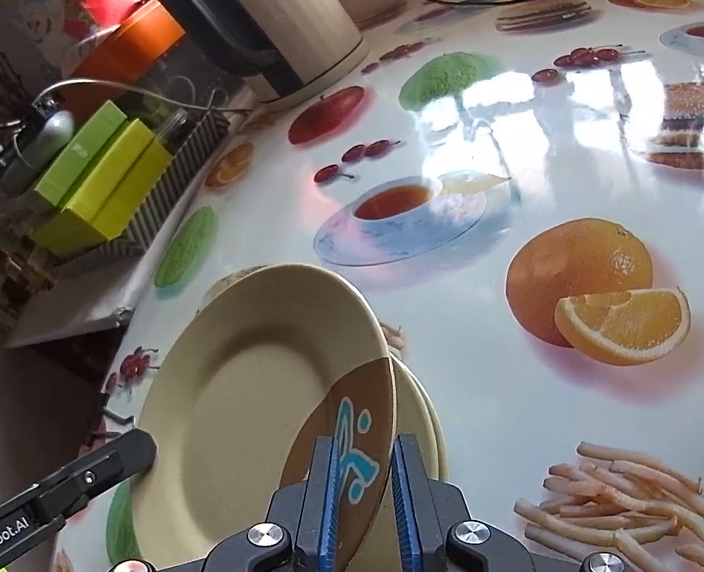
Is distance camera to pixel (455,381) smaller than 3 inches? nope
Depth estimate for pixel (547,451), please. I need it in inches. ~5.3 inches
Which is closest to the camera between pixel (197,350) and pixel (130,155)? pixel (197,350)
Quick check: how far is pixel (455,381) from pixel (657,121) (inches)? ~7.2 inches
